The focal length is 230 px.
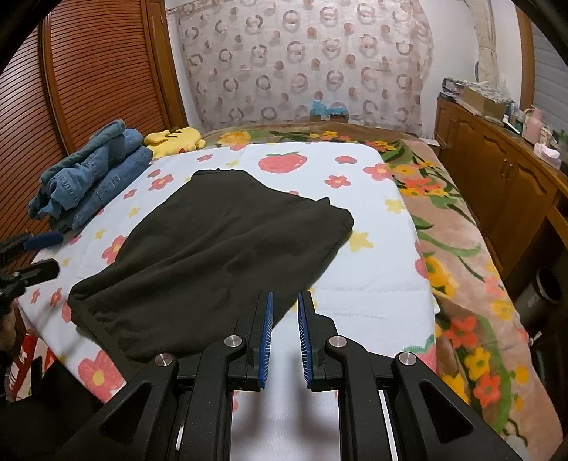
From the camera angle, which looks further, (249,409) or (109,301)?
(109,301)

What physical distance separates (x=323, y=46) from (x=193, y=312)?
6.975 ft

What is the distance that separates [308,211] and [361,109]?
6.359ft

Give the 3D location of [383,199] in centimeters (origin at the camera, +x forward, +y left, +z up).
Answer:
(27.8, -12.7, 4.1)

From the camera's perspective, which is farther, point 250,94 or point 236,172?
point 250,94

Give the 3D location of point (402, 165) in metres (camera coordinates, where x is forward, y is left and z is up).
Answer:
(0.913, -0.525, 0.294)

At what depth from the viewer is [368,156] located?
376 mm

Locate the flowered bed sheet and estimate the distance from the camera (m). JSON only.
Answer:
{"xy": [364, 276], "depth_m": 0.196}

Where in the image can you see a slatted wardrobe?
(83, 80)

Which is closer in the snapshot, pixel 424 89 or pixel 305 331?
pixel 305 331

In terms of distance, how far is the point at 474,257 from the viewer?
47.8 centimetres

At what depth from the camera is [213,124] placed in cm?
216.2

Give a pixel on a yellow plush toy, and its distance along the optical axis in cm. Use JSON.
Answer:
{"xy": [175, 137], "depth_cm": 110.5}

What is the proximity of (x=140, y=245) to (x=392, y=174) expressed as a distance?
35.46 inches

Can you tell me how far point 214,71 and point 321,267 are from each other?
7.585 ft

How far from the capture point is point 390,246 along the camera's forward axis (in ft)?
0.715

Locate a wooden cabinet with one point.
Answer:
[501, 180]

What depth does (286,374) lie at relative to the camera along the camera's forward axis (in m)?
0.140

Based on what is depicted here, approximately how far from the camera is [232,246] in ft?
0.707

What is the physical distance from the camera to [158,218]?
0.806 ft

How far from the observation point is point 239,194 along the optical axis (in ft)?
0.954
